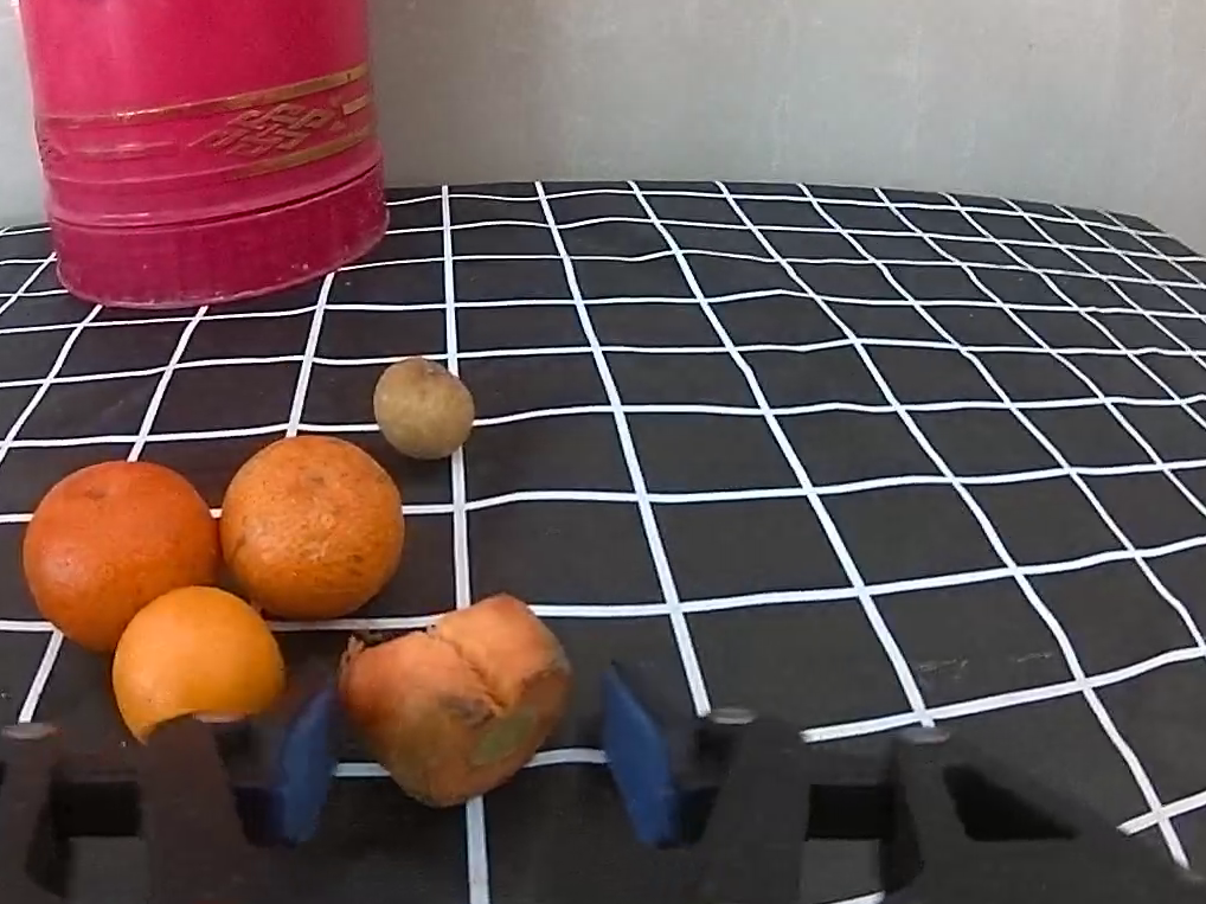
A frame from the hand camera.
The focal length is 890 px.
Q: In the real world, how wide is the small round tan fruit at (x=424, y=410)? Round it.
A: 1 inch
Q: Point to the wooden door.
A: This photo doesn't show any wooden door.
